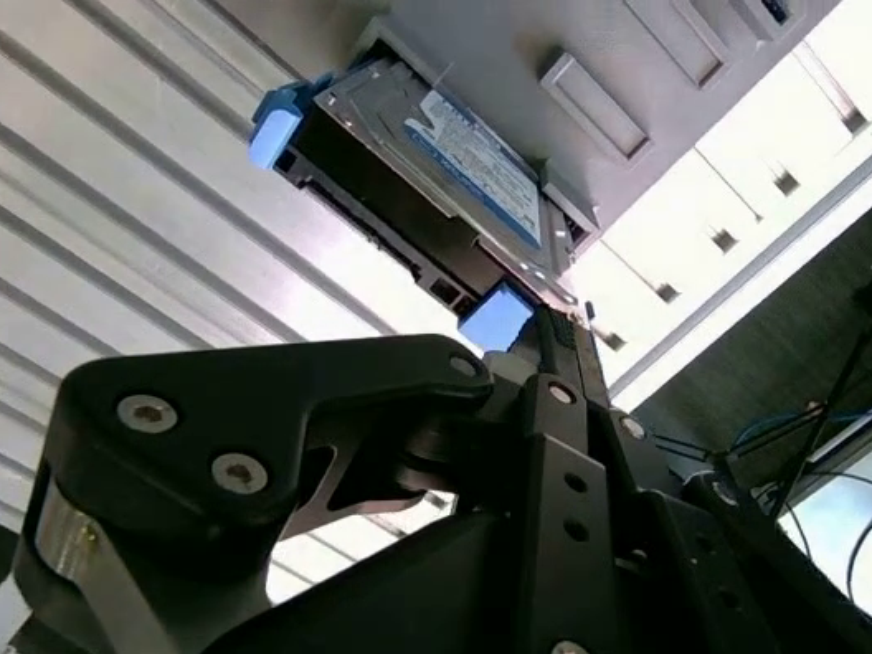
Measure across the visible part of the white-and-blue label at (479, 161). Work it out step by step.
Actual size: about 5.6 cm
Opposite edges: (421, 109), (538, 213)
Size in pixels = sqrt((538 - 421)^2 + (213 - 109)^2) = 157 px
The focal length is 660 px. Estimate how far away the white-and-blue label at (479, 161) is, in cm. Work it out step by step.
Depth = focal length * actual size / size in pixels = 660 * 5.6 / 157 = 23.5 cm
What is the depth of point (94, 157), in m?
0.319
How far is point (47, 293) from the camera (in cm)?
35.6
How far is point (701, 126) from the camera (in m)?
0.303
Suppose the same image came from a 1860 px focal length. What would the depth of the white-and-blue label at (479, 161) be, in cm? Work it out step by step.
Depth = focal length * actual size / size in pixels = 1860 * 5.6 / 157 = 66.3 cm
